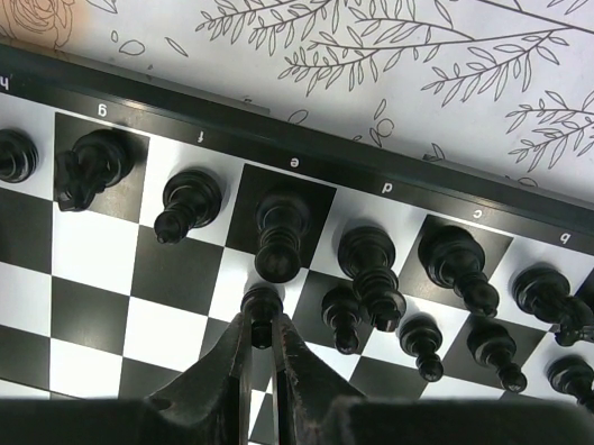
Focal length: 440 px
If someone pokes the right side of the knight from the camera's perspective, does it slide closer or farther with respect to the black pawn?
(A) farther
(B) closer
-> A
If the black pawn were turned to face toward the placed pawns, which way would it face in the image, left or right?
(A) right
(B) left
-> A
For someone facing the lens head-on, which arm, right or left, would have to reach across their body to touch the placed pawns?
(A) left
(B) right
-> B
